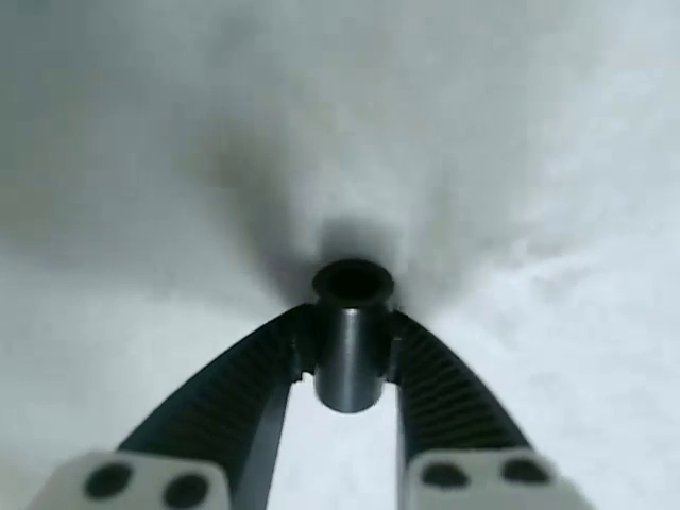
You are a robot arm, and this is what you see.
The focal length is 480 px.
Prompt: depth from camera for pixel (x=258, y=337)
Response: about 11.3 cm

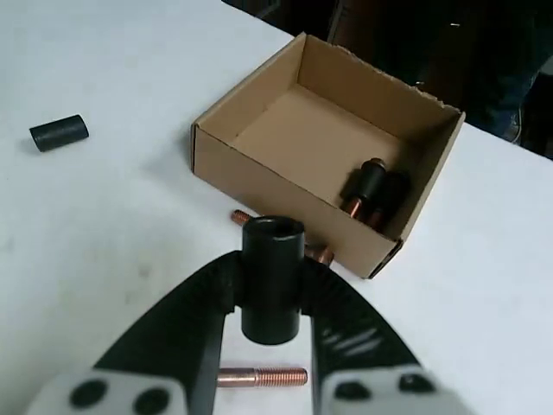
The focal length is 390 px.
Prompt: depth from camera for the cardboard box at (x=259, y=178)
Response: about 25.5 cm

